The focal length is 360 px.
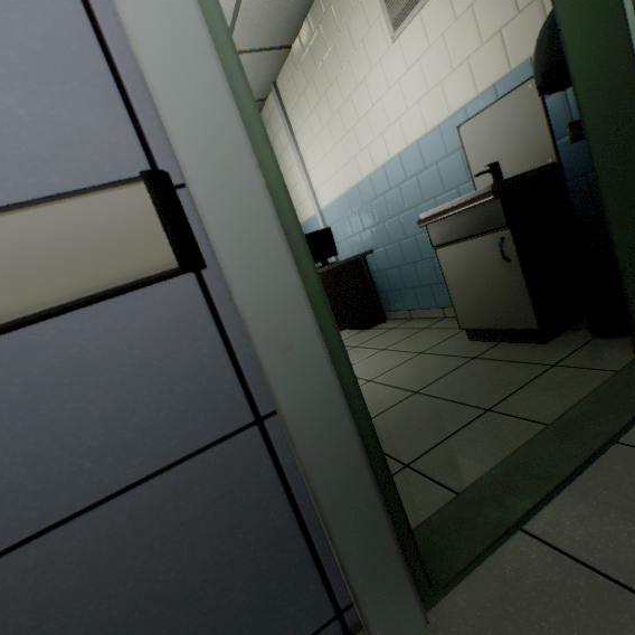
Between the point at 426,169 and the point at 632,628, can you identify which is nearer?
the point at 632,628

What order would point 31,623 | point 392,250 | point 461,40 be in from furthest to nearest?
point 392,250 → point 461,40 → point 31,623

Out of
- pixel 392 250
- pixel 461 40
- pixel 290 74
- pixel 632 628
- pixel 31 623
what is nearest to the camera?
pixel 31 623

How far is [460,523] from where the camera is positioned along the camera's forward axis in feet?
3.54

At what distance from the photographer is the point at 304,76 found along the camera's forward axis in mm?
4070

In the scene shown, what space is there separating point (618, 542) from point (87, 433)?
4.05ft

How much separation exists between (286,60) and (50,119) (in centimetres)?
452

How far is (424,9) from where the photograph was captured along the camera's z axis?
2.61 meters

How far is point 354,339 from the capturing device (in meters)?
4.04

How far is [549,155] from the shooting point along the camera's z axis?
2.27 meters

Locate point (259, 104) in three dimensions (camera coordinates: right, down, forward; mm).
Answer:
(-811, -2970, 5020)

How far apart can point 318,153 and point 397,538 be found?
4.37 m

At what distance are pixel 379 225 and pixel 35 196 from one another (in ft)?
11.8

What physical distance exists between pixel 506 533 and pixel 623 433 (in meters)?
0.60

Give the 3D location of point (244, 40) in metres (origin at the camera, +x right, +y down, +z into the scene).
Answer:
(-0.75, -2.81, 3.66)

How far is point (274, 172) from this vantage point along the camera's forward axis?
757 millimetres

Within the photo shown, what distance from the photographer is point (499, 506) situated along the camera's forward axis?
1.09 meters

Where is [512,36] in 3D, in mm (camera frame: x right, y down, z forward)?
(1164, -1681, 2213)

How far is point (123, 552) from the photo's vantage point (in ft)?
2.05

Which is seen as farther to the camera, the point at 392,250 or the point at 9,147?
the point at 392,250

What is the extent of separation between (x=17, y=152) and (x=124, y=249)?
0.77 feet

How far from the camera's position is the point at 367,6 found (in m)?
3.01

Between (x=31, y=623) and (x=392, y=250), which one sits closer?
(x=31, y=623)
